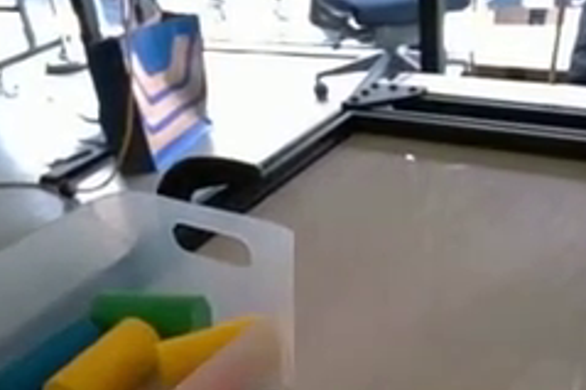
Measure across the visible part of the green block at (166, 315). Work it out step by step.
Real size ≈ 6.5 cm
Edge pixels: (91, 312), (209, 317)
Apparent size = √((209 - 91)² + (317 - 312)²) = 118 px
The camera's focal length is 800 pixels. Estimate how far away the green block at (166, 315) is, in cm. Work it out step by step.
Depth = focal length × real size / apparent size = 800 × 6.5 / 118 = 44.1 cm
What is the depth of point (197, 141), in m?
3.105
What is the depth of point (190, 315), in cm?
42.3
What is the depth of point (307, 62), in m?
3.555
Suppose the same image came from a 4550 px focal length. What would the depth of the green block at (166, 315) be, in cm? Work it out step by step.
Depth = focal length × real size / apparent size = 4550 × 6.5 / 118 = 250.6 cm
